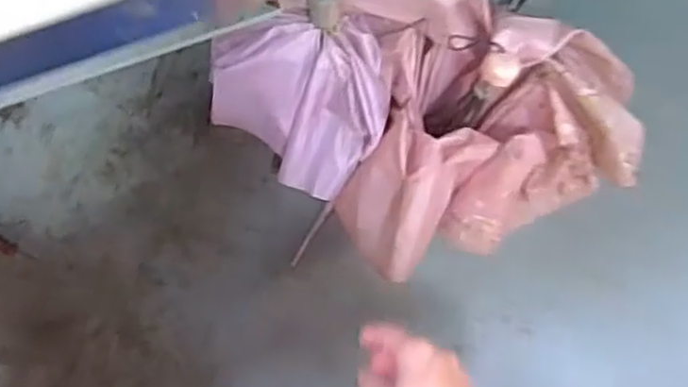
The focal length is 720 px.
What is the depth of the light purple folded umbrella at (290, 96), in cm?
85.9
